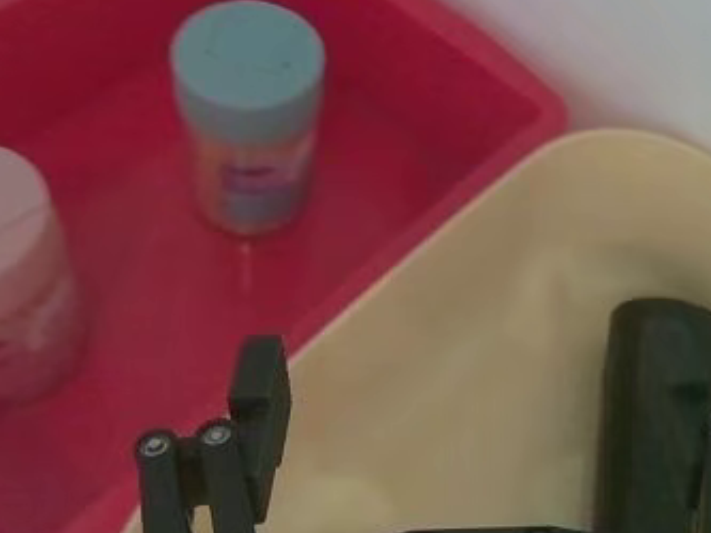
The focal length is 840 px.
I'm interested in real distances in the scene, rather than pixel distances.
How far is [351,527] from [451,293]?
8.3 centimetres

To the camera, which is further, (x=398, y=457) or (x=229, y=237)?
(x=229, y=237)

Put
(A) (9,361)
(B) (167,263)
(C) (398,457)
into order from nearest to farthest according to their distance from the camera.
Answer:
(A) (9,361) < (C) (398,457) < (B) (167,263)

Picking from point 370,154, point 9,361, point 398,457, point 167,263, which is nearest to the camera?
point 9,361

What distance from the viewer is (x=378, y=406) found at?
292 mm

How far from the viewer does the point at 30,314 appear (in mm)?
250

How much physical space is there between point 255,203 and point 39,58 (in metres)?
0.098

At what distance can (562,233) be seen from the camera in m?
0.315

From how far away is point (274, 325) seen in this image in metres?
0.314

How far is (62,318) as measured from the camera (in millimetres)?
269

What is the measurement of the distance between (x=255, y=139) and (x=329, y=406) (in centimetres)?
8.8

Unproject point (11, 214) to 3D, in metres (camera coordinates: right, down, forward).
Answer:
(-0.093, -0.015, 0.235)

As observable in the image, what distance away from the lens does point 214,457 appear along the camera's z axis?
0.494 feet

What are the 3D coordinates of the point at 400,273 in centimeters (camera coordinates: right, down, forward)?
(1.3, 0.2, 24.2)

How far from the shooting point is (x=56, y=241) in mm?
248

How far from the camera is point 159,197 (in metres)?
0.336

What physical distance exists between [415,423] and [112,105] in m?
0.181

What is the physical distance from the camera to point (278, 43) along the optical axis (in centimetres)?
27.4

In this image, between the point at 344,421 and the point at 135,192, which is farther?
the point at 135,192

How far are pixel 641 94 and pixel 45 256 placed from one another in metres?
0.205

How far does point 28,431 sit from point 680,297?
23.5 cm

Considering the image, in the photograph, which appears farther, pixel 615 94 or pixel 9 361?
pixel 615 94

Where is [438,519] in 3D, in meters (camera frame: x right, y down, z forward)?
(0.028, 0.084, 0.285)
